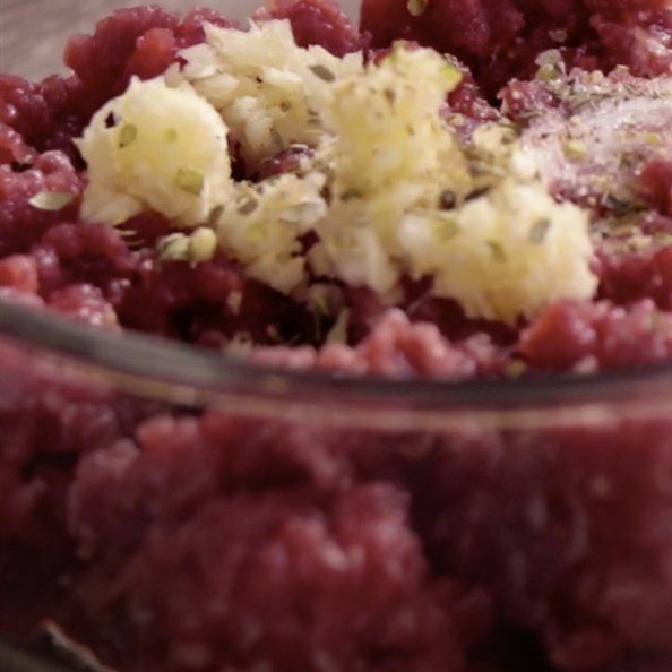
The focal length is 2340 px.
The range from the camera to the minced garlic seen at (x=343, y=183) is 0.24 m.
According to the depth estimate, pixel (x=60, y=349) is 0.20 m from the camera.
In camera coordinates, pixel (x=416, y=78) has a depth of 0.23 m.
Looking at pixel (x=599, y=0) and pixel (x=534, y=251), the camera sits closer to pixel (x=534, y=251).
